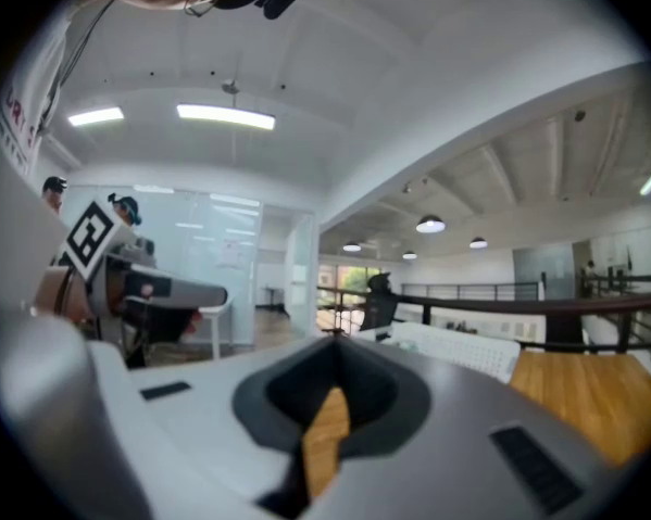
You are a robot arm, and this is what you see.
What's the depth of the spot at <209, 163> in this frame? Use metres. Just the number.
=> 2.42
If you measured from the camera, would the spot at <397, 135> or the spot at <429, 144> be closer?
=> spot at <429, 144>
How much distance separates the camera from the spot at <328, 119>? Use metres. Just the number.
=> 2.19
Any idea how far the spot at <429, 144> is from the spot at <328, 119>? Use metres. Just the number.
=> 1.94
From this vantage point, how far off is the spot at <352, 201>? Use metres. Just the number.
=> 2.19
